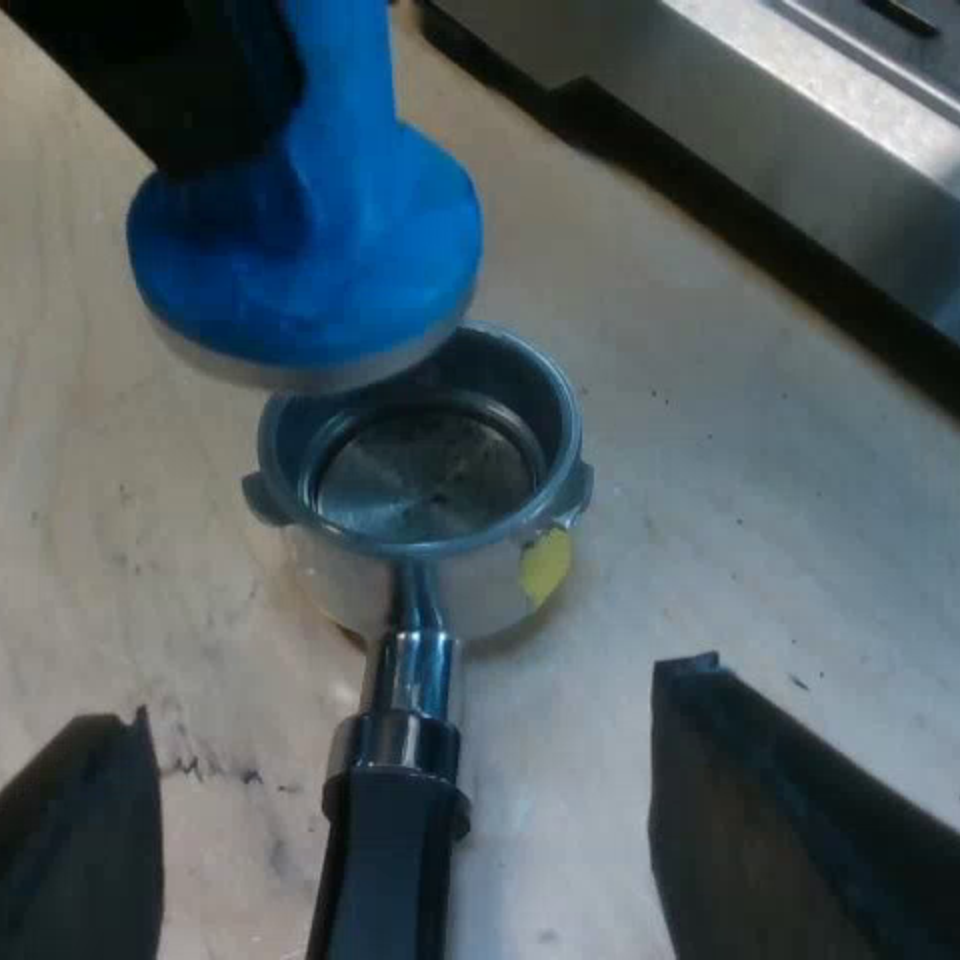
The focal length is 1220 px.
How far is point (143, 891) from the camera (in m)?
0.119
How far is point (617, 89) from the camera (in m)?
0.288
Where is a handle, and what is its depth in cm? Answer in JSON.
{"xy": [397, 819], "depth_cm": 19.8}
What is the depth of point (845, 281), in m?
0.288
